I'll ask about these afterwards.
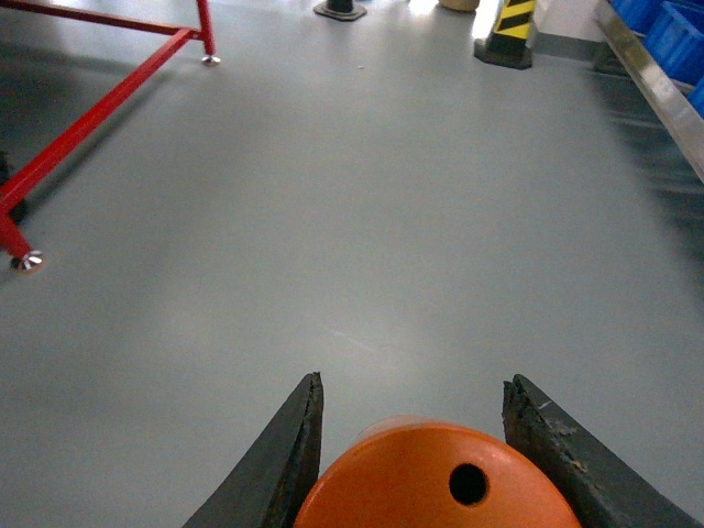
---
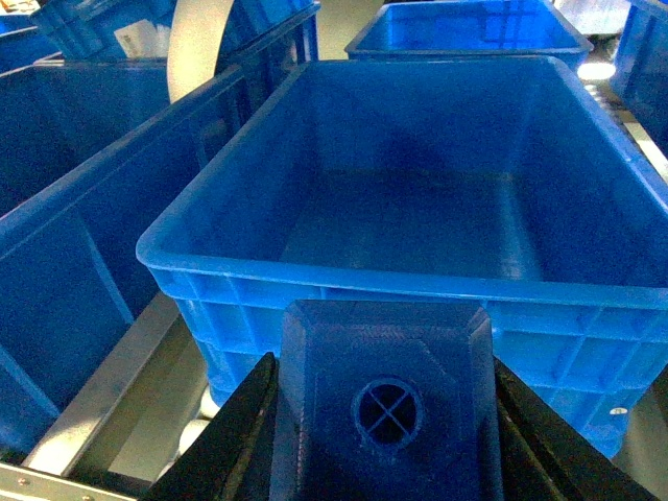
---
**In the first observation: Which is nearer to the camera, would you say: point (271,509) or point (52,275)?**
point (271,509)

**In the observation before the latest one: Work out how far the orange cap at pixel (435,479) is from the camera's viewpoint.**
about 0.065 m

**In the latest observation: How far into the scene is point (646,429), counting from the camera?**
about 0.313 m

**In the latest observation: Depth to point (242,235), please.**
about 0.385 m

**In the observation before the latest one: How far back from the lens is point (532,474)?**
about 0.081 m

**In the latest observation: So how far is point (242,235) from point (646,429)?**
about 0.359 m

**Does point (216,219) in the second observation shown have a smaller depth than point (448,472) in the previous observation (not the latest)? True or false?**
false

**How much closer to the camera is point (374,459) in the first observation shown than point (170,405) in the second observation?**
0.302 m

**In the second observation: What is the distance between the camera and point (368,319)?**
about 0.077 m

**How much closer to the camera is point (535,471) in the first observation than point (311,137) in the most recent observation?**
0.516 m

